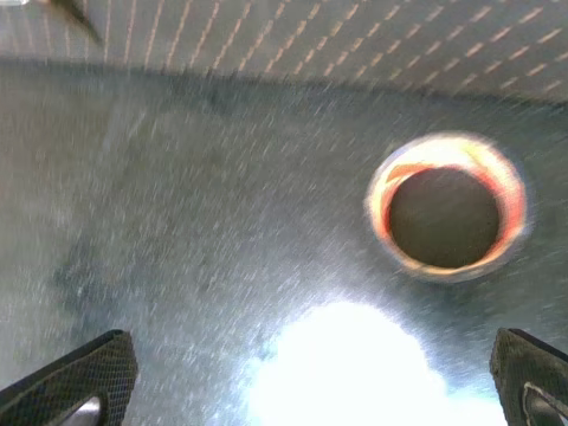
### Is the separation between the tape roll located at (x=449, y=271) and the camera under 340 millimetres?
Yes

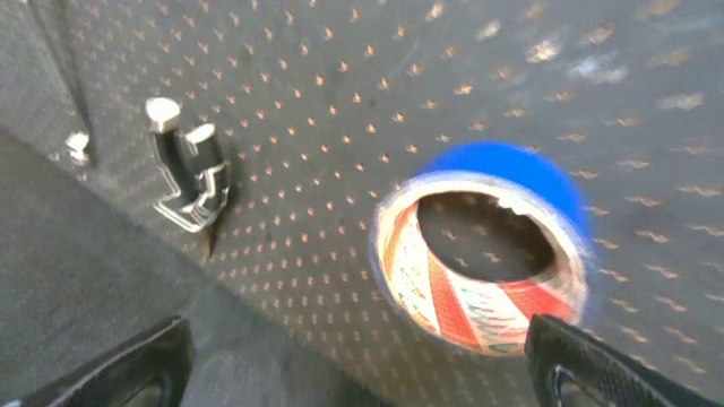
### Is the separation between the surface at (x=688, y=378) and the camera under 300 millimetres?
Yes

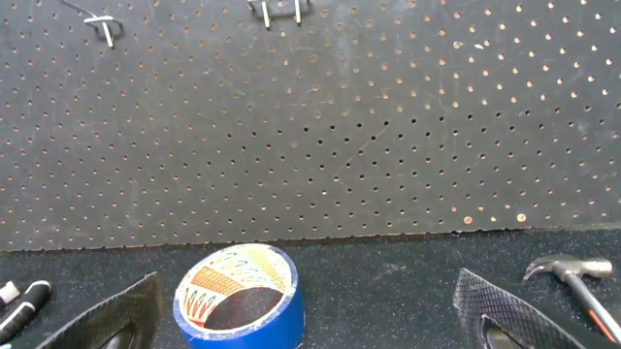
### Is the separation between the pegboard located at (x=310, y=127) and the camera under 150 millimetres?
No

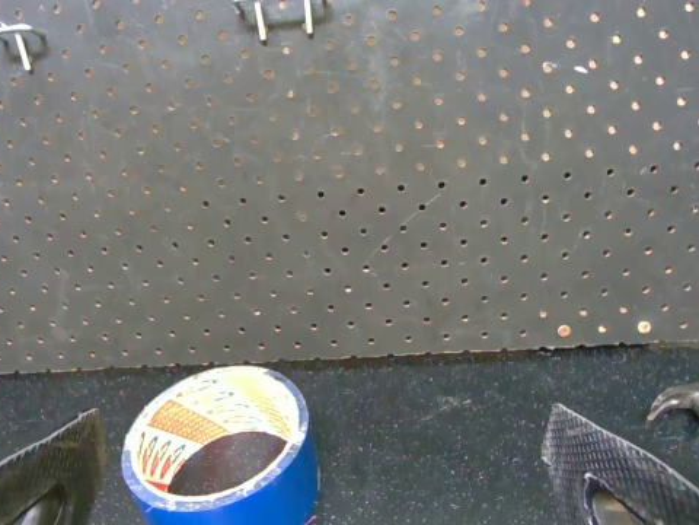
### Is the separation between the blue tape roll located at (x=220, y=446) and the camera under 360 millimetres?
Yes

